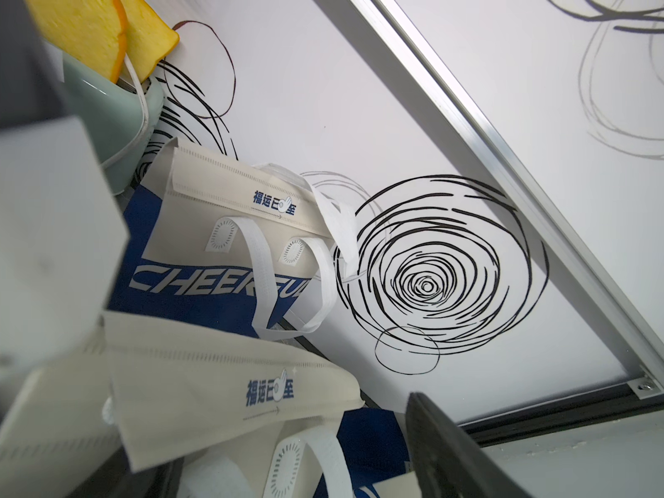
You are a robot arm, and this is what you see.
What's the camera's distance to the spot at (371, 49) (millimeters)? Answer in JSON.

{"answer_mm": 351}

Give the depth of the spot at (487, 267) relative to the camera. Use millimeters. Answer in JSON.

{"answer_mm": 463}

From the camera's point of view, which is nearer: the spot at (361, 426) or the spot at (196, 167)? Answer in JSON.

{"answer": "spot at (196, 167)"}

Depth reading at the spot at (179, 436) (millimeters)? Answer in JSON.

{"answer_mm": 77}

